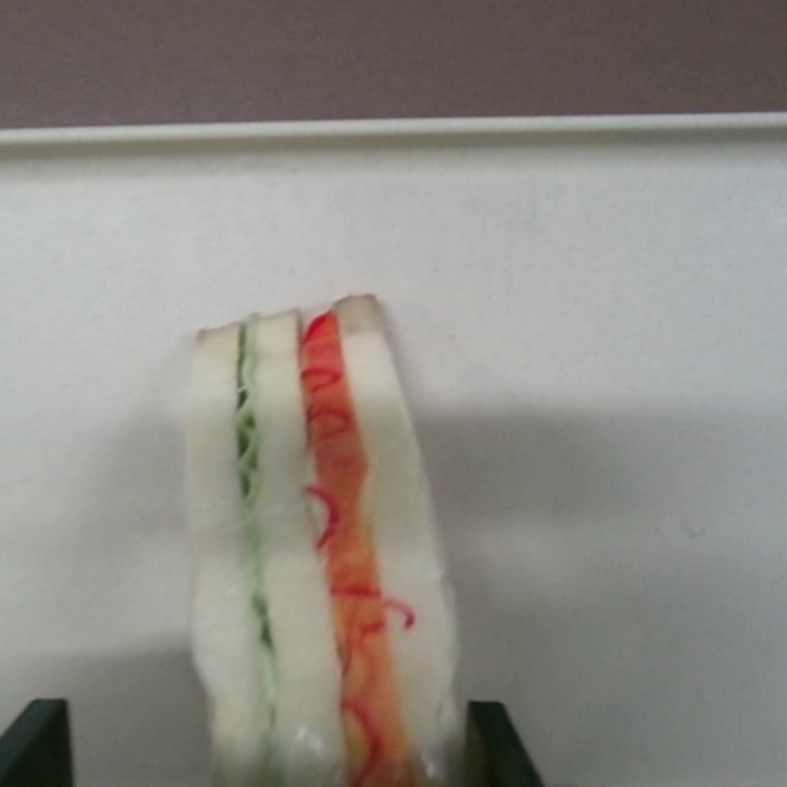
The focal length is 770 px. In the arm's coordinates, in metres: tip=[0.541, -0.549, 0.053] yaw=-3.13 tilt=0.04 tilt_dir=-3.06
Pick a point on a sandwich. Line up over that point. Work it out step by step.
Sandwich: at (319, 642)
Going straight down, the gripper lands at: (273, 718)
Offset right in the image ~ 0.009 m
Offset up in the image ~ 0.027 m
Image right, in the arm's axes = (cos(yaw), sin(yaw)) = (cos(-3.13), sin(-3.13)) = (-1.000, -0.012)
Image up, in the arm's axes = (-sin(yaw), cos(yaw)) = (0.012, -1.000)
Move = offset right * image right + offset up * image up = 0.009 * (-1.000, -0.012) + 0.027 * (0.012, -1.000) = (-0.009, -0.027) m
New position = tip + move = (0.541, -0.549) + (-0.009, -0.027) = (0.532, -0.576) m
Length of the move = sqrt((-0.009)**2 + (-0.027)**2) = 0.028 m
Already lined up (within 0.02 m)? 0.028 >= 0.02, so no
